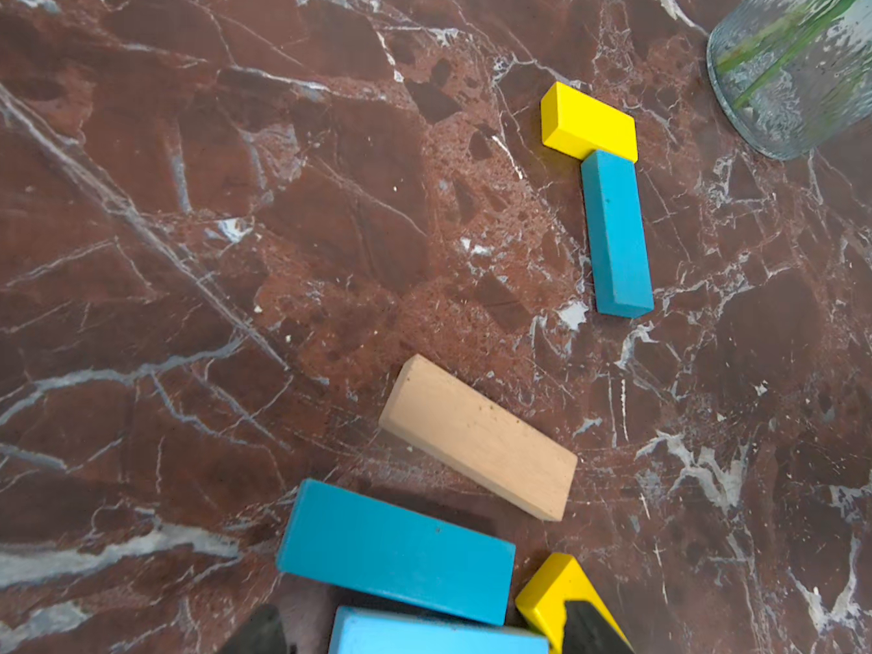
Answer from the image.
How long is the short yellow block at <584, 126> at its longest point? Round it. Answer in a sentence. The estimated length of the short yellow block at <584, 126> is 0.06 metres.
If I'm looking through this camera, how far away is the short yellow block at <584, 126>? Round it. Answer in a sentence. The picture puts the short yellow block at <584, 126> at a depth of 0.25 metres.
